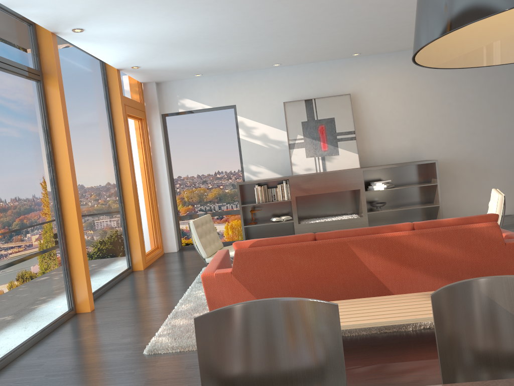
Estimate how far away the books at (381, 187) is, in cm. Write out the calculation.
Endpoints: (367, 188), (394, 186)
Real size: about 46.4 cm
Size in the image = sqrt((394 - 367)^2 + (188 - 186)^2) = 27 px
Focal length: about 450 px
Depth = focal length * real size / size in the image = 450 * 46.4 / 27 = 773.3 cm
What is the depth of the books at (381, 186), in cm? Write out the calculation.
Endpoints: (368, 187), (394, 186)
Real size: about 45.5 cm
Size in the image = sqrt((394 - 368)^2 + (187 - 186)^2) = 26 px
Depth = focal length * real size / size in the image = 450 * 45.5 / 26 = 787.5 cm
